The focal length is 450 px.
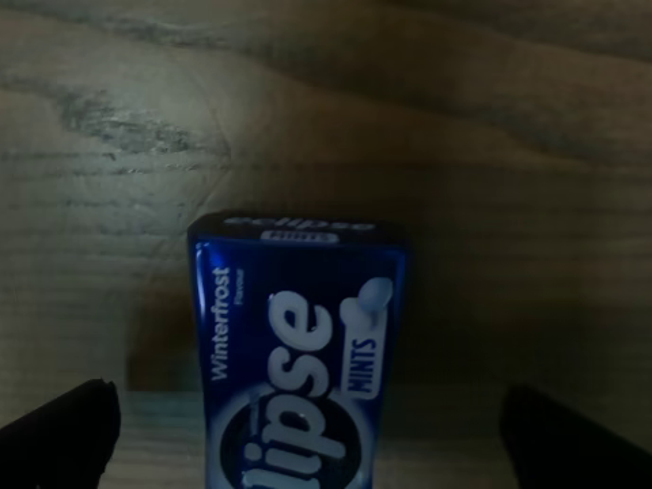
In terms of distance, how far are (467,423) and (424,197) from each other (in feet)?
0.18

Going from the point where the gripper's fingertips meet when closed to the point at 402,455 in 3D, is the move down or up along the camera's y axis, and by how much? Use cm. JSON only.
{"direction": "down", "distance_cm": 1.9}

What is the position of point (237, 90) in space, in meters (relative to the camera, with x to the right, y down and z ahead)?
(-0.017, -0.030, 0.086)

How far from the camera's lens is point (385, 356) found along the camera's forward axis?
0.256ft

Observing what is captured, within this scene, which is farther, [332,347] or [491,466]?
[491,466]

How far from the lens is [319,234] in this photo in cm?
8.0

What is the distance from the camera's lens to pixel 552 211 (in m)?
0.09

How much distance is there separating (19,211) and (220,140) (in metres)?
0.04

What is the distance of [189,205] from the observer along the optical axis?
9.0 cm

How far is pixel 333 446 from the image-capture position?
8.2cm

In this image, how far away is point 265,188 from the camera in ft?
0.30

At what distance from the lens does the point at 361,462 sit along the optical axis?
0.271 feet

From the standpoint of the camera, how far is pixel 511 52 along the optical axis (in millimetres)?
86

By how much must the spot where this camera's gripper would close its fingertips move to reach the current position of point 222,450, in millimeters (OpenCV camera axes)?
(-17, 7, -17)

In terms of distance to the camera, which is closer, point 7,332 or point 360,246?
point 360,246

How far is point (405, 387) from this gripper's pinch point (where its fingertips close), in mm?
21

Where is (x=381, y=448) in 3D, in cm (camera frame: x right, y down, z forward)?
(1.3, 4.9, 10.6)

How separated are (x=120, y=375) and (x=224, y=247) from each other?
0.156ft

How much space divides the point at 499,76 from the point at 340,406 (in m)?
0.07

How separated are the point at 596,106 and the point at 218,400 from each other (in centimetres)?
9.2

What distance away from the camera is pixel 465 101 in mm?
88

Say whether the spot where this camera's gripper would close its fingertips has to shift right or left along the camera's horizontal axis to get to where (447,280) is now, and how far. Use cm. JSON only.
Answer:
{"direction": "right", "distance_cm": 2.8}

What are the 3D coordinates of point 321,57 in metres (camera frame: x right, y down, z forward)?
(-0.001, -0.036, 0.085)

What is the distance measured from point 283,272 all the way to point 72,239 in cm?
4.9
